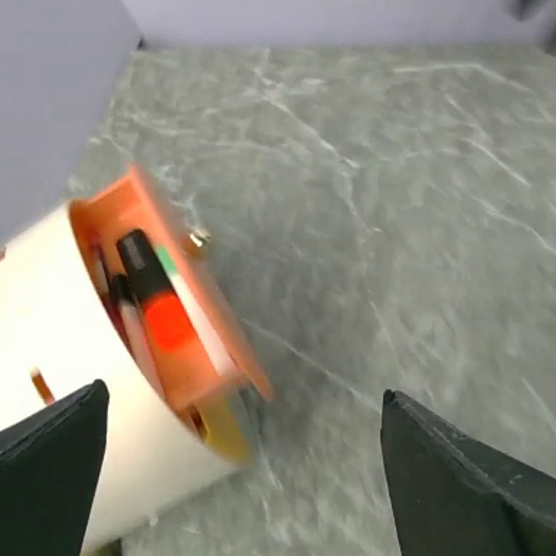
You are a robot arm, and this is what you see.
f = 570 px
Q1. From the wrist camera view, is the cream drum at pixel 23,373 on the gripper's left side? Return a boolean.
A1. True

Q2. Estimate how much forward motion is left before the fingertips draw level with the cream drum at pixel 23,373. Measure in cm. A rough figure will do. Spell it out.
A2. Eleven centimetres

